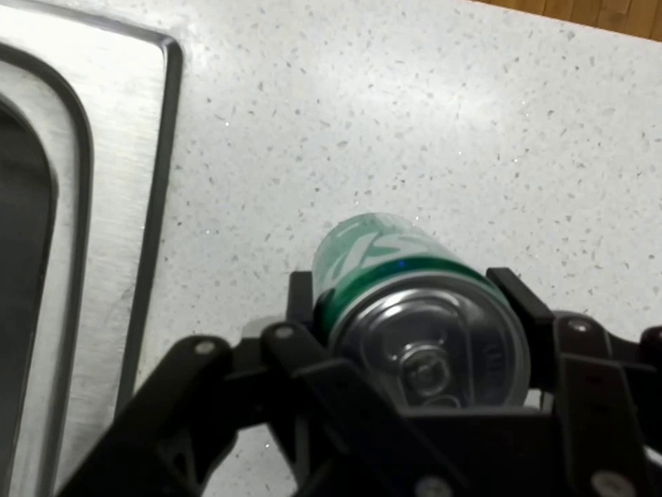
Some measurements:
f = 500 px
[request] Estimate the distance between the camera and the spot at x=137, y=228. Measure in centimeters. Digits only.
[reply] 22
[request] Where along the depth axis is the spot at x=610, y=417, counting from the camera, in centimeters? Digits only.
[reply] 8
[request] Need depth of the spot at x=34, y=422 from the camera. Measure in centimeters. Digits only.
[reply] 23
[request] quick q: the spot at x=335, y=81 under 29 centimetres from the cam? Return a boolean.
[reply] true
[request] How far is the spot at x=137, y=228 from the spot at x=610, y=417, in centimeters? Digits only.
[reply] 20
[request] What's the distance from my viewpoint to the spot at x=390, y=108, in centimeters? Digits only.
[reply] 23
